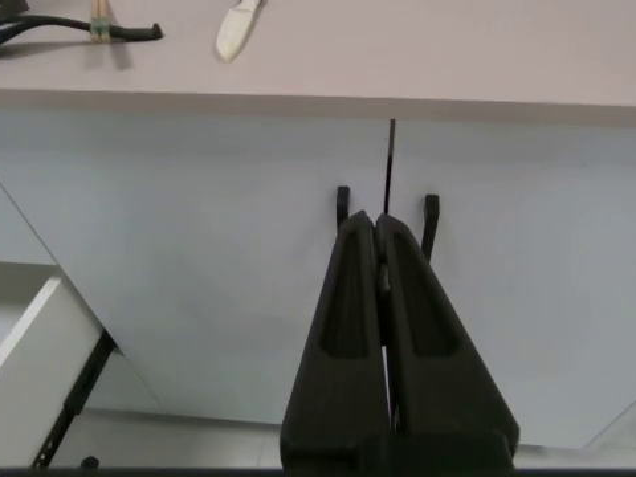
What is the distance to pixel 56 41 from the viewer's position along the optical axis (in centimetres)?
42.5

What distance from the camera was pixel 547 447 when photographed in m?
0.83

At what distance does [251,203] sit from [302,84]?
5.29 inches

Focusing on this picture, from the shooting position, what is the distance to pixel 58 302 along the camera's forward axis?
1.905ft

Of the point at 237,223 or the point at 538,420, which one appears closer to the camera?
the point at 237,223

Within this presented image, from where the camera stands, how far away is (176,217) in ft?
1.48

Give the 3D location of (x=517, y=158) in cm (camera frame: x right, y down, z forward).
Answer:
(16.5, -6.6, 35.0)

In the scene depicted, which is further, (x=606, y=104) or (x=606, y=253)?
(x=606, y=253)

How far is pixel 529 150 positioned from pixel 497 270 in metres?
0.15

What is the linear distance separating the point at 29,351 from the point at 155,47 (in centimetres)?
39.3

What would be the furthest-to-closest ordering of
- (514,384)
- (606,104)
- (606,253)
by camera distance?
(514,384), (606,253), (606,104)

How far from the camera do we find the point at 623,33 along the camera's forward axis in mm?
387

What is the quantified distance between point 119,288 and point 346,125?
37.7 centimetres

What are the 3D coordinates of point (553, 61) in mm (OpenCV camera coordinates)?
(197, -149, 351)

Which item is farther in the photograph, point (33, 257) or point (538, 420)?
point (538, 420)

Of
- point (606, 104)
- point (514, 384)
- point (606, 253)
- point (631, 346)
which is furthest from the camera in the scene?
point (514, 384)

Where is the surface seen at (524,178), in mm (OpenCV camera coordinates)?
(177, -52, 363)

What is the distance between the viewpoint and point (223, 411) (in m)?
0.81

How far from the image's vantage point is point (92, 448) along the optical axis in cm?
90.4

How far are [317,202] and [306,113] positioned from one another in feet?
0.34

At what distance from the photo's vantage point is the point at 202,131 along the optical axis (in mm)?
369

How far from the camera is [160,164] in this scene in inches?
15.86

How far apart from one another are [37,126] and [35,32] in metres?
0.13
